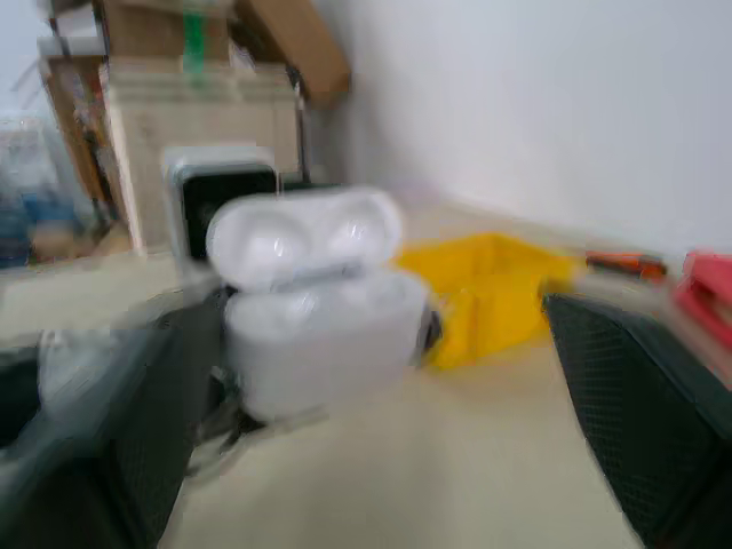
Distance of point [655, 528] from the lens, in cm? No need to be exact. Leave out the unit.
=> 7
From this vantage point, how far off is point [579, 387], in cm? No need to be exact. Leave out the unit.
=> 9
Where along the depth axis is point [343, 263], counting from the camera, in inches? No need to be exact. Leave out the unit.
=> 5
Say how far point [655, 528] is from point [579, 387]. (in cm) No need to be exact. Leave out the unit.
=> 3
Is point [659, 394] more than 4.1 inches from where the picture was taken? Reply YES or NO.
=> NO
